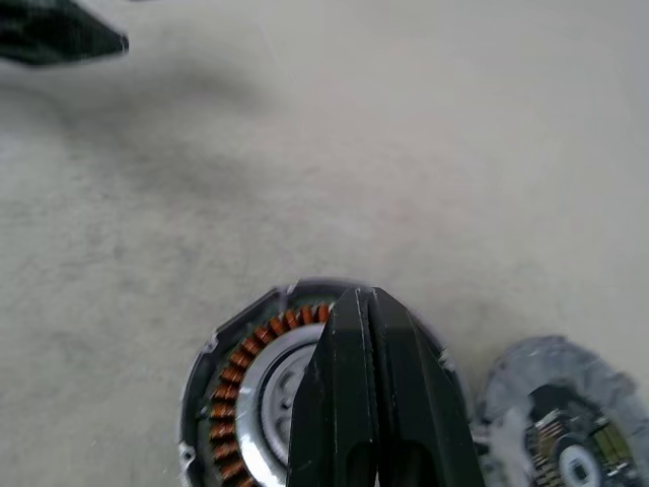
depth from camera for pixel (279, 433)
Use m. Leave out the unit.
0.114

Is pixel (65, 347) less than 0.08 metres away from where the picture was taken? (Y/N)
N.

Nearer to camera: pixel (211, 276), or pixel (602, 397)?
pixel (602, 397)

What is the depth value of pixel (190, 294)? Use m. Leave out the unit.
0.161

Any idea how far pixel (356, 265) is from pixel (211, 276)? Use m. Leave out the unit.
0.062

